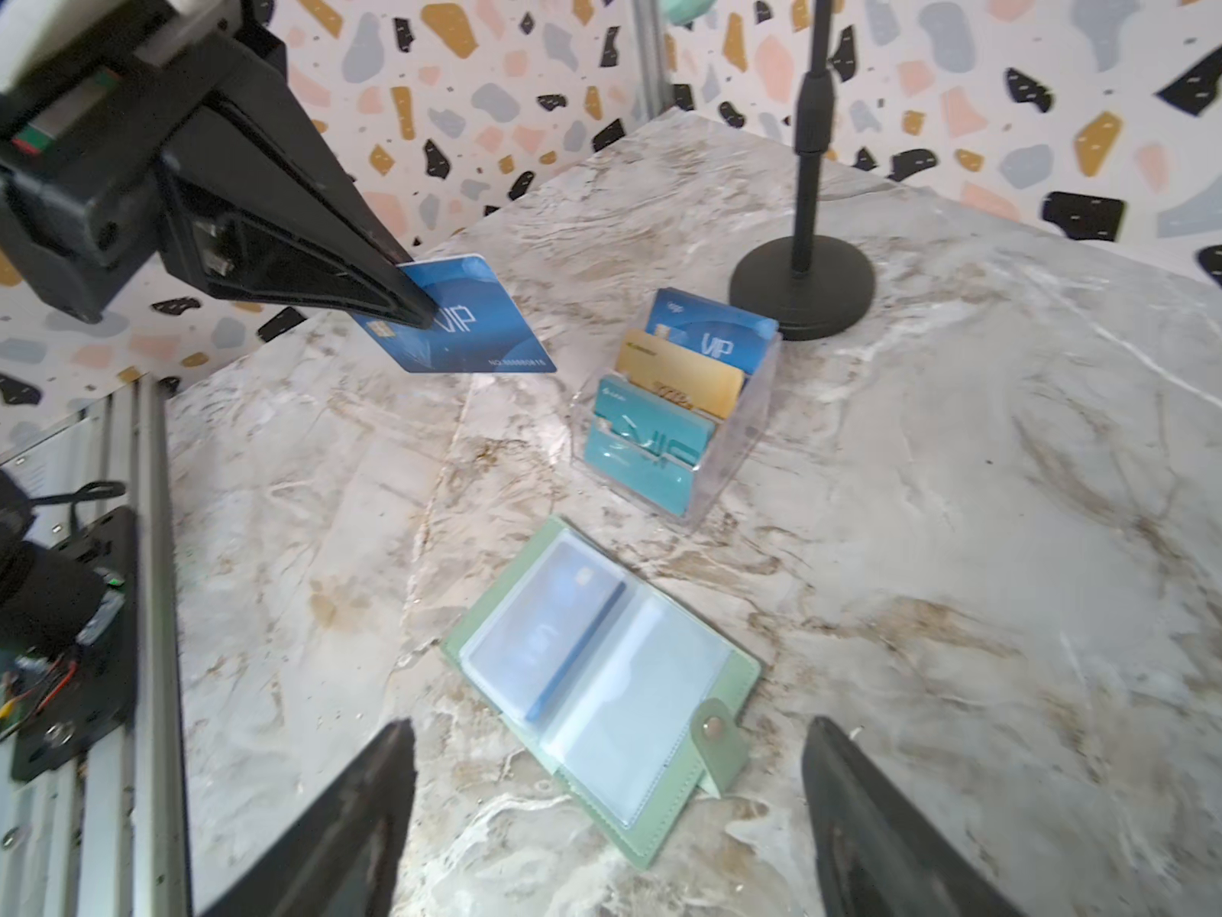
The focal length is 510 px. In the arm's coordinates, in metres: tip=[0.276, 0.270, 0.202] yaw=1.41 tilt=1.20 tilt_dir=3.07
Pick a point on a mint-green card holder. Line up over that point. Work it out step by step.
Mint-green card holder: at (709, 756)
Going straight down, the gripper lands at: (692, 856)
Error right in the image ≈ 0.013 m
Error up in the image ≈ 0.030 m
Image right, in the arm's axes = (cos(yaw), sin(yaw)) = (cos(1.41), sin(1.41)) = (0.160, 0.987)
Image up, in the arm's axes = (-sin(yaw), cos(yaw)) = (-0.987, 0.160)
Move = error right × image right + error up × image up = 0.013 × (0.160, 0.987) + 0.030 × (-0.987, 0.160) = (-0.028, 0.018) m
Goal = tip + move = (0.276, 0.270) + (-0.028, 0.018) = (0.248, 0.288) m
Length of the move = √((-0.028)² + 0.018²) = 0.033 m
Lined up before the move (within 0.02 m)? 0.033 ≥ 0.02, so no
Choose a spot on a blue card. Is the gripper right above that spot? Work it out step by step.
Blue card: at (704, 326)
Going straight down, the gripper lands at: (692, 856)
Error right in the image ≈ 0.043 m
Error up in the image ≈ 0.257 m
Image right, in the arm's axes = (cos(yaw), sin(yaw)) = (cos(1.41), sin(1.41)) = (0.160, 0.987)
Image up, in the arm's axes = (-sin(yaw), cos(yaw)) = (-0.987, 0.160)
Move = error right × image right + error up × image up = 0.043 × (0.160, 0.987) + 0.257 × (-0.987, 0.160) = (-0.247, 0.084) m
Goal = tip + move = (0.276, 0.270) + (-0.247, 0.084) = (0.029, 0.354) m
Length of the move = √((-0.247)² + 0.084²) = 0.261 m
Lined up (within 0.02 m)? 0.261 ≥ 0.02, so no
